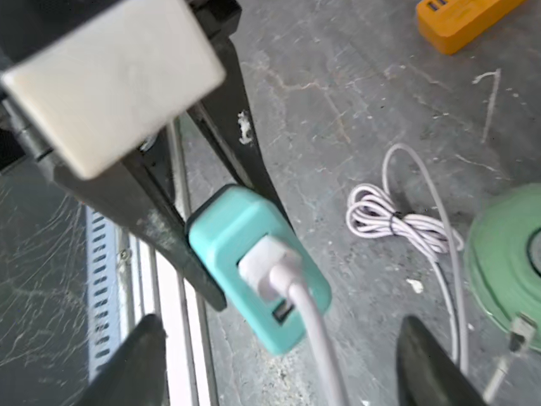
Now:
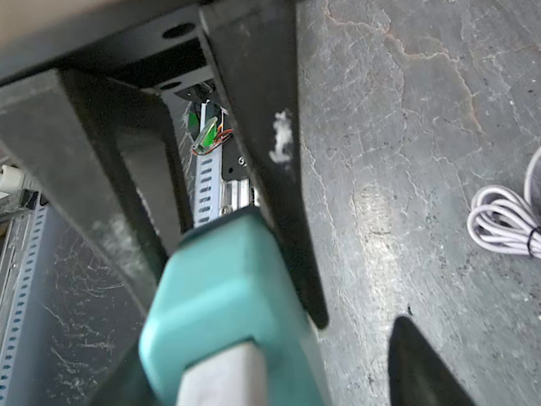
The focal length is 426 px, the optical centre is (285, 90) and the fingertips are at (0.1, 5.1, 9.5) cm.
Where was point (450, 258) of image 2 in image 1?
[338, 250]
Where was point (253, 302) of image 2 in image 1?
[264, 214]
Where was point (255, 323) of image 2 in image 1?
[268, 225]
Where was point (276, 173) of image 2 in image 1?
[245, 150]
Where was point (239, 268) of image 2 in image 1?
[249, 202]
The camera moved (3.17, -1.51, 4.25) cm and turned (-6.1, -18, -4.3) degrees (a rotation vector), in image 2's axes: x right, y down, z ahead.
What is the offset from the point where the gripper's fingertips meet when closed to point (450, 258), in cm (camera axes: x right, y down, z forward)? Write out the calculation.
Same point in image 1: (338, 250)
Lens distortion: small
With the camera's turn undone = (338, 250) rotated by (6.1, 18, 4.3) degrees = (468, 220)
Disparity in y = 220 - 258 = -38 px
Pixels from centre = 220 - 90 = 130 px
Depth = (focal length · move down - pixels from centre · move ahead) / disparity = (426 · (-1.51) - 130 · 4.25) / (-38) = (-643.26 - 552.5) / (-38) = -1195.76 / (-38) = 31.5 cm
Right of the camera ≈ 12.3 cm
Down from the camera ≈ 11.6 cm
From the fingertips = (right, down, depth) - fingertips = (12.3, 11.6, 31.5) - (0.1, 5.1, 9.5) = (12.2, 6.5, 22.0) cm
Between the fingers? no
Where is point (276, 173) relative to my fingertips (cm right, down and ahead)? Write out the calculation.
Same point in image 1: (245, 150)
Lens distortion: small
With the camera's turn undone = (245, 150) rotated by (6.1, 18, 4.3) degrees = (377, 107)
Disparity in x = 377 - 276 = 101 px
Pixels from centre = 377 - 285 = 92 px
Depth = (focal length · move right - pixels from centre · move ahead) / disparity = (426 · 3.17 - 92 · 4.25) / 101 = (1350.42 - 391) / 101 = 959.42 / 101 = 9.5 cm
Right of the camera ≈ -0.2 cm
Down from the camera ≈ 1.7 cm
From the fingertips = (right, down, depth) - fingertips = (-0.2, 1.7, 9.5) - (0.1, 5.1, 9.5) = (-0.3, -3.4, 0.0) cm
Between the fingers? no
